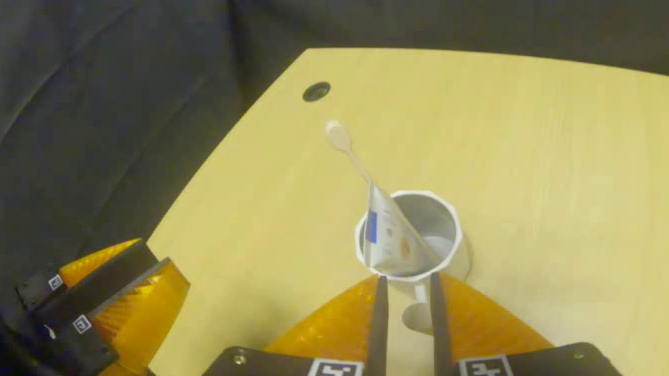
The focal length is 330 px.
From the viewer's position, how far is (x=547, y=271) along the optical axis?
23.2 centimetres

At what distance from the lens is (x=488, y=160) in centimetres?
32.0

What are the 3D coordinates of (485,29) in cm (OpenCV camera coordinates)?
(23.0, -28.2, 40.8)

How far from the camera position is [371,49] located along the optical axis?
1.700ft

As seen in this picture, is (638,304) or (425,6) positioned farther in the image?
(425,6)

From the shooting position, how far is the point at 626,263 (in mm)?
194

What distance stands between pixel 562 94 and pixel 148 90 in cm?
80.7

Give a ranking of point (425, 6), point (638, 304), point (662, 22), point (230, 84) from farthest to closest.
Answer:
point (230, 84), point (425, 6), point (662, 22), point (638, 304)

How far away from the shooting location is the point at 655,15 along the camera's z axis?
202 mm

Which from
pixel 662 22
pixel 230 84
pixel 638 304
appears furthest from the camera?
pixel 230 84

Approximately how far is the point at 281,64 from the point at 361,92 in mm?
407

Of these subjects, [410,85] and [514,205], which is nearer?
[514,205]

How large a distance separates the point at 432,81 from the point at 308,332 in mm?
416

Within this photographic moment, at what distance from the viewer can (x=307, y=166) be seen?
412mm

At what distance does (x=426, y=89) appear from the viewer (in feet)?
1.35

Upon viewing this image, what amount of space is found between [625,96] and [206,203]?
60.4cm

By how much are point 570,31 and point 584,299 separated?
413mm

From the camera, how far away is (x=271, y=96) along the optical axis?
53.1cm

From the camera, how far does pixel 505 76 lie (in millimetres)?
371

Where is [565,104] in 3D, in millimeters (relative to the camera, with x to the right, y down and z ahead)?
(284, -112, 312)

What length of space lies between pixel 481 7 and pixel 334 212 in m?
0.40

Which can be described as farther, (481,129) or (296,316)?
(481,129)

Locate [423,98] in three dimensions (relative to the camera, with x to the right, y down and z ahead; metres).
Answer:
(0.118, -0.137, 0.406)
